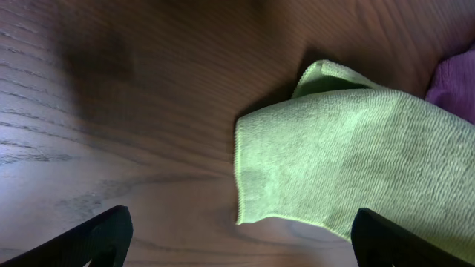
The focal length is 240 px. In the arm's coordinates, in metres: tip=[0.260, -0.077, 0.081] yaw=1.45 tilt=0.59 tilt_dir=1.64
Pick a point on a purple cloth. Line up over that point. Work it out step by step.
Purple cloth: pixel (450, 93)
Spot straight below the gripper: (163, 141)
Error right in the image ~ 0.396 m
Error up in the image ~ 0.006 m
Image right, in the arm's axes = (cos(yaw), sin(yaw)) = (cos(1.45), sin(1.45)) = (0.121, 0.993)
Image up, in the arm's axes = (-sin(yaw), cos(yaw)) = (-0.993, 0.121)
Move = error right * image right + error up * image up = 0.396 * (0.121, 0.993) + 0.006 * (-0.993, 0.121) = (0.042, 0.394) m
New position = tip + move = (0.260, -0.077) + (0.042, 0.394) = (0.302, 0.317) m
Length of the move = sqrt(0.042**2 + 0.394**2) = 0.396 m
Lined up to begin with (within 0.02 m)? 0.396 >= 0.02, so no
